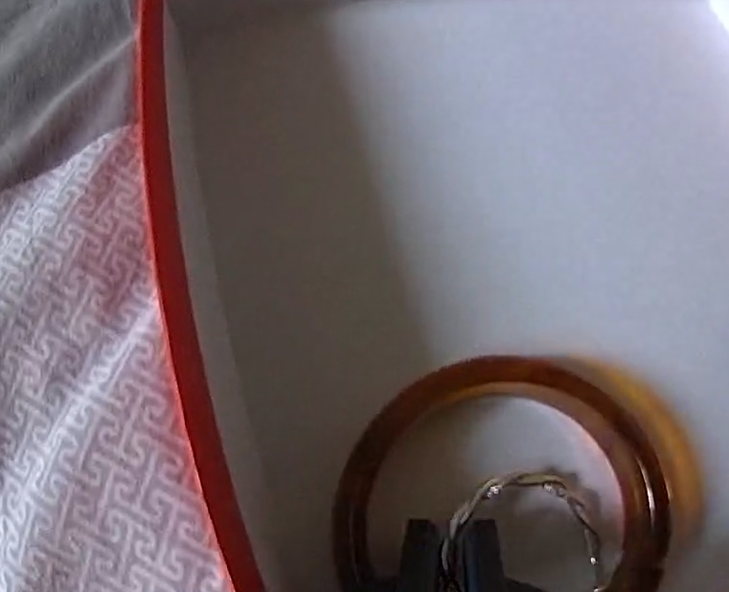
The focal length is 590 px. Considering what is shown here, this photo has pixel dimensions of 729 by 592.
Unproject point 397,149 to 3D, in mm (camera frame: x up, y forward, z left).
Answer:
(39, 155, -8)

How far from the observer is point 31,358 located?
13.2 cm

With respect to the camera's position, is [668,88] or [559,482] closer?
[559,482]

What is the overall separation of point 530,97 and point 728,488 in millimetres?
123

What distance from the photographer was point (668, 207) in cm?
15.2

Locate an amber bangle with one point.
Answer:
(643, 452)

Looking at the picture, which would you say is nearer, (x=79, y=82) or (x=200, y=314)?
(x=200, y=314)

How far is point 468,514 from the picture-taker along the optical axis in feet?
0.391

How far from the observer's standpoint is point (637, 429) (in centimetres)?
12.1

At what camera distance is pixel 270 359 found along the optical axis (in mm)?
132

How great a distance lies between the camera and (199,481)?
3.50 inches

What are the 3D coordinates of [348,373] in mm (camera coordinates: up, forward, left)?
(-17, 132, 4)

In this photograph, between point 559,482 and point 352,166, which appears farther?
point 352,166

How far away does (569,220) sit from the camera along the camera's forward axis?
5.85 inches

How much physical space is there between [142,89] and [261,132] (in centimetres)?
4.5

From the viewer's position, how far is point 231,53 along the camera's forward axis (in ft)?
0.547

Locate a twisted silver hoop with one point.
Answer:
(580, 514)

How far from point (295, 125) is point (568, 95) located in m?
0.081

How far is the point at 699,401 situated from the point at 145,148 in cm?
14.2
